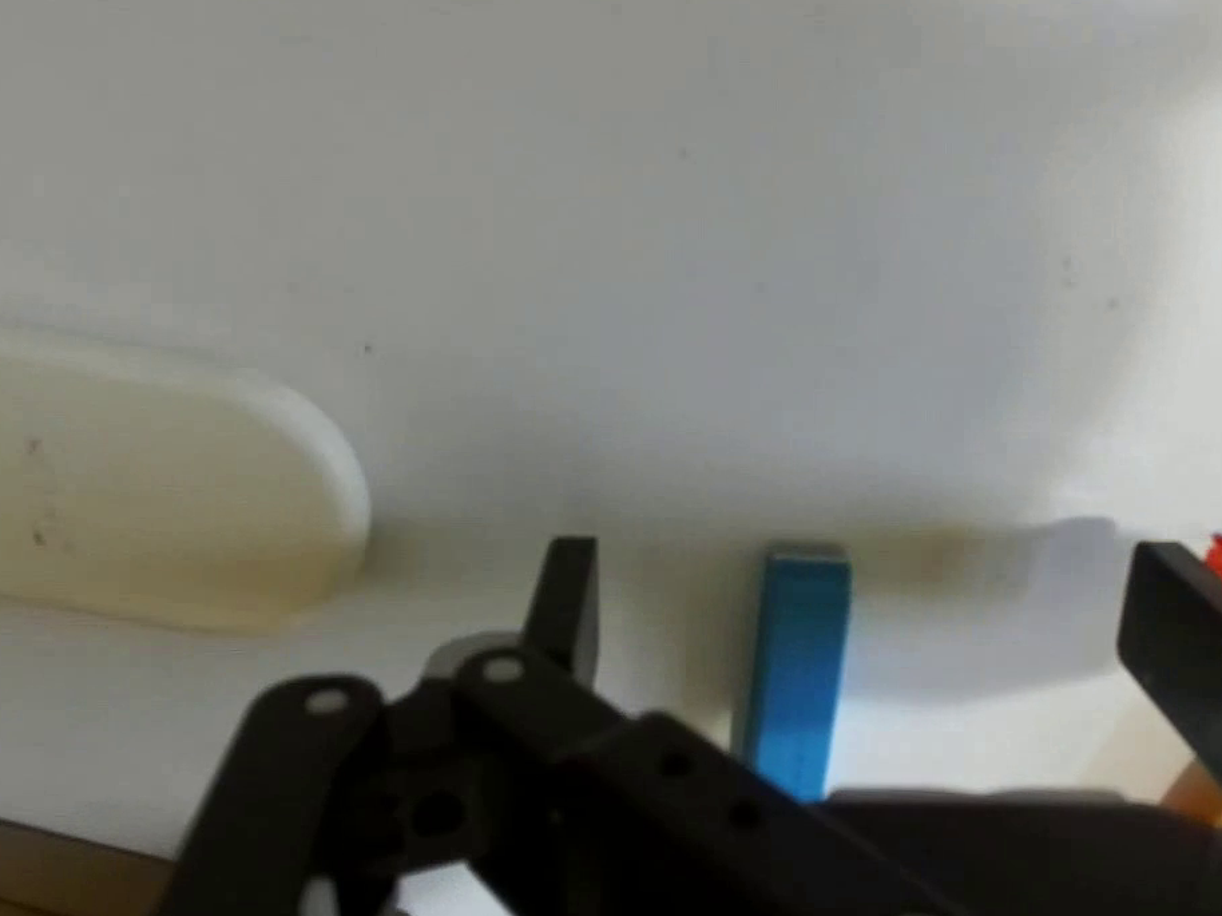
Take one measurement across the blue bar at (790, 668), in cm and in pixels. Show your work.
True span ≈ 1.6 cm
Edges: (750, 662), (842, 677)
Span in pixels = sqrt((842 - 750)^2 + (677 - 662)^2) = 93 px
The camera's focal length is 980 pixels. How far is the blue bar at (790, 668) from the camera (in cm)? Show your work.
Distance = focal length * true span / span in pixels = 980 * 1.6 / 93 = 16.9 cm
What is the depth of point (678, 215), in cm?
14.4
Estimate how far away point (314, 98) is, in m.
0.138
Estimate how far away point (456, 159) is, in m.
0.141
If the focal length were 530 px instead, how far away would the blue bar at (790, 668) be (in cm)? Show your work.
Distance = focal length * true span / span in pixels = 530 * 1.6 / 93 = 9.1 cm
